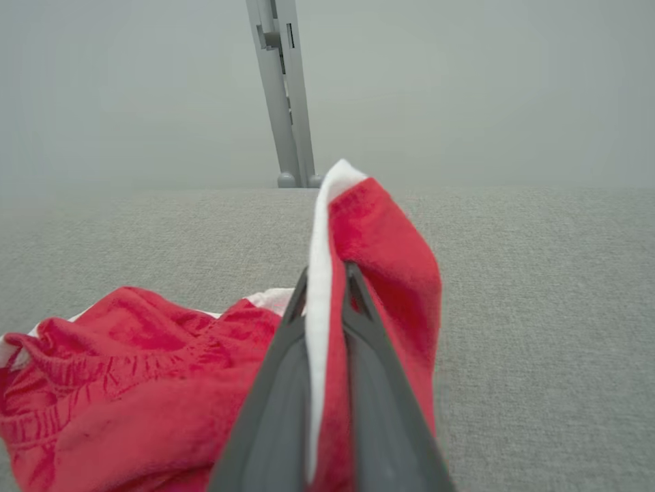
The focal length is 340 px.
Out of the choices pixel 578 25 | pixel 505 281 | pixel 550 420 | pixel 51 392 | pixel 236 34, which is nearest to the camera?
pixel 550 420

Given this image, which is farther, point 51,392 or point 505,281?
point 505,281

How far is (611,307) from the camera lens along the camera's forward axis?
0.682 feet

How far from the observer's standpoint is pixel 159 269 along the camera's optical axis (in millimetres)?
271

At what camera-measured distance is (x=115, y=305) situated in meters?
0.210

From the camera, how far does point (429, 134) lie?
58.6 centimetres

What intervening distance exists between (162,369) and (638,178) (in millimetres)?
753

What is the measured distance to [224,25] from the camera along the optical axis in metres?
0.547

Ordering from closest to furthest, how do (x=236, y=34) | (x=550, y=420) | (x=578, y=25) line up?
(x=550, y=420)
(x=578, y=25)
(x=236, y=34)

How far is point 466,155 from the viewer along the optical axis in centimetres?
59.8

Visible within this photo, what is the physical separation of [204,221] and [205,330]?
16.3 centimetres

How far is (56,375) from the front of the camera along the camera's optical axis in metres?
0.164

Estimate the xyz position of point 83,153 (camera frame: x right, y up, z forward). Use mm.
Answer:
(-556, 211, 745)

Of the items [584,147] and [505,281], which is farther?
[584,147]

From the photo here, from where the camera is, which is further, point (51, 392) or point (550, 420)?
point (51, 392)

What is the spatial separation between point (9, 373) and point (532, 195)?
426mm

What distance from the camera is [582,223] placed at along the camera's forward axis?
280 mm

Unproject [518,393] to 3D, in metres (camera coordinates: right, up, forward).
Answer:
(0.096, -0.074, 0.170)

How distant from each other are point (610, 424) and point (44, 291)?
1.243ft

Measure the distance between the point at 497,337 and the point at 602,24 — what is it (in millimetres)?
521

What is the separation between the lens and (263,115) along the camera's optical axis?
631 millimetres

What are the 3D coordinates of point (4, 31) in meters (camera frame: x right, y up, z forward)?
(-0.623, 0.414, 0.602)

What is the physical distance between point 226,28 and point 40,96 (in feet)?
1.499
